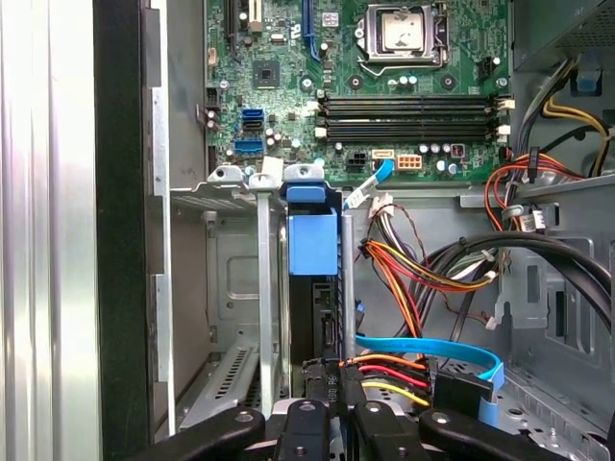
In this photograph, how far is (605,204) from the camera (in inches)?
8.37

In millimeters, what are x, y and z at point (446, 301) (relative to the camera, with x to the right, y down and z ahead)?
(118, 56, 321)

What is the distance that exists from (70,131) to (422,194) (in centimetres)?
30.6

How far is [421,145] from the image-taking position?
11.81 inches

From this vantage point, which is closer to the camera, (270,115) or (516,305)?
(516,305)

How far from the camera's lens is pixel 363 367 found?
6.64 inches

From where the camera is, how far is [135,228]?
5.91 inches

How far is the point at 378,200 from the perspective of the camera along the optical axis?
0.310 meters

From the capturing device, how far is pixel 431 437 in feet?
0.325

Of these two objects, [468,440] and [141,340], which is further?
[141,340]

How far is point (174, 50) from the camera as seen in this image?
246mm

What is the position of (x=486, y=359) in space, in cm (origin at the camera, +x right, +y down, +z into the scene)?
(7.8, 5.4, 16.5)

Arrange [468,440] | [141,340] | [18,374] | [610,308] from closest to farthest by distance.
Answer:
[468,440], [141,340], [610,308], [18,374]

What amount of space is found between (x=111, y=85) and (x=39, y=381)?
297mm

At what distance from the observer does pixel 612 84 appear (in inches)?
12.59

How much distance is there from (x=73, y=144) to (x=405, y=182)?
28.6cm

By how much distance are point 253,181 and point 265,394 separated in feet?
0.313

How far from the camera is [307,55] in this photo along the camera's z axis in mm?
309

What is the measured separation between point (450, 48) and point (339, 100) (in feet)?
0.336

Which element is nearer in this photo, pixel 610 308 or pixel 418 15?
pixel 610 308

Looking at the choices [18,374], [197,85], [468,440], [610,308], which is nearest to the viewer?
[468,440]

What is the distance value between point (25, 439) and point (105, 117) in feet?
1.069

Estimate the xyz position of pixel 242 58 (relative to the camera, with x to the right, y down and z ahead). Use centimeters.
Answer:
(-5.2, -14.4, 30.7)
